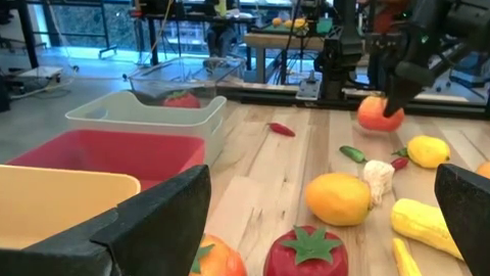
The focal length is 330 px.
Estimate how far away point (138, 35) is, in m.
4.287
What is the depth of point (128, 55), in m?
4.444
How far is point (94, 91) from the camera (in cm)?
371.7
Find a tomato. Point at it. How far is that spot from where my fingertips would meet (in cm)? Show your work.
Where the fingertips would meet: at (323, 182), depth ≈ 11.0 cm
Tomato: at (306, 262), depth ≈ 23.7 cm
Forward = object depth − fingertip depth = 23.7 − 11.0 = 12.7 cm
Right of the fingertips ≈ 0.0 cm
Down from the fingertips ≈ 8.0 cm
Distance = √(forward² + right² + down²) = √(12.7² + 0.0² + 8.0²) = 15.0 cm
